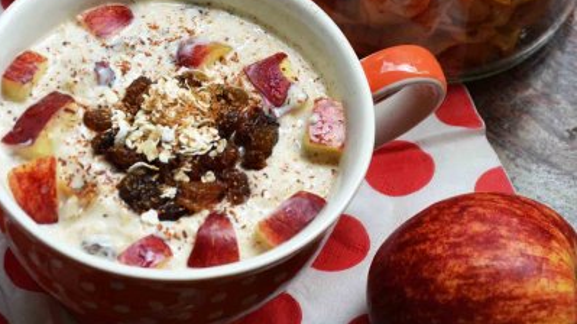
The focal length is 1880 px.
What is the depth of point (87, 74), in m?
0.576
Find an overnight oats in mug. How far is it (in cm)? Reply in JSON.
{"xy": [168, 135], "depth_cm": 55.6}
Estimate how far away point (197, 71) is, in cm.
57.7
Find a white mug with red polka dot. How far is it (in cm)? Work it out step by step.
Location: (213, 288)
Edges: (22, 262), (339, 32)
Span in pixels = sqrt((339 - 22)^2 + (262 - 32)^2) = 392 px
Actual span: about 11.7 cm
Distance = focal length * actual span / span in pixels = 1880 * 11.7 / 392 = 56.1 cm
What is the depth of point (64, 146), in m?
0.557
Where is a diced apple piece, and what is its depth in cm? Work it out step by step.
Location: (289, 219)
Edges: (259, 240), (320, 197)
Span in pixels = sqrt((320 - 259)^2 + (240 - 197)^2) = 75 px
Actual span: about 2.2 cm
Distance = focal length * actual span / span in pixels = 1880 * 2.2 / 75 = 55.1 cm
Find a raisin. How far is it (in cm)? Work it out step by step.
Location: (200, 194)
Edges: (177, 197), (224, 190)
Span in pixels = sqrt((224 - 177)^2 + (197 - 190)^2) = 48 px
Actual span: about 1.4 cm
Distance = focal length * actual span / span in pixels = 1880 * 1.4 / 48 = 54.8 cm
